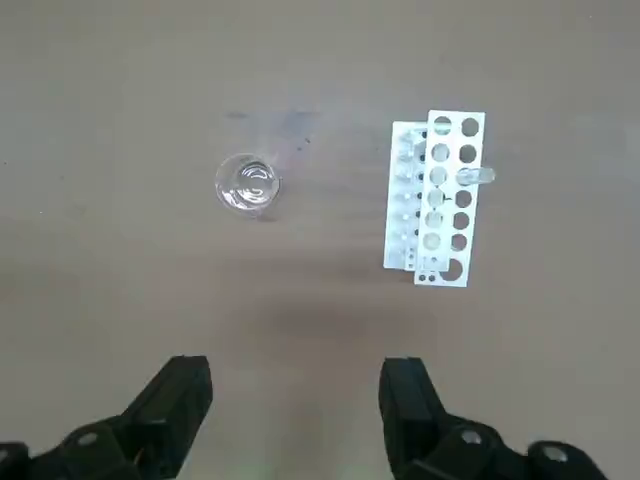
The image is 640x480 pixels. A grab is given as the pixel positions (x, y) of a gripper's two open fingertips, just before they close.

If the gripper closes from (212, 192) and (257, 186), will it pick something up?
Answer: Yes

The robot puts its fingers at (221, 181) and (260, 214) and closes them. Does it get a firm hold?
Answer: No

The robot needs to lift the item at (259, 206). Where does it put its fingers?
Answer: [[231, 220], [254, 176]]

